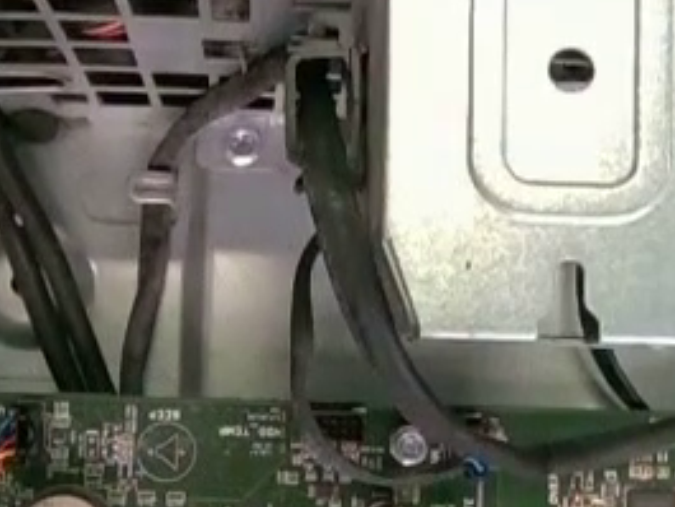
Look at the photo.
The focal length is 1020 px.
[request] Could you check if the spot at (589, 6) is closer to the camera than 300 mm? Reply YES or NO.
[reply] YES
[request] What is the depth value of the spot at (199, 436)? Tell me briefly.
[reply] About 207 mm from the camera.
[request] What's nearer the camera in this picture, the spot at (207, 90) or the spot at (352, 29)? Tell me briefly.
[reply] The spot at (352, 29) sits closer.
[request] Measure the straight-line distance from the spot at (589, 6) to the spot at (403, 304). Tell me briefly.
[reply] It's about 46 mm.
[request] Please determine how far apart the spot at (230, 161) and the spot at (352, 29) are. Tell me briefly.
[reply] Approximately 75 mm.
[request] closer to camera: the spot at (459, 31) or the spot at (230, 161)? Tell me briefly.
[reply] The spot at (459, 31) is nearer.
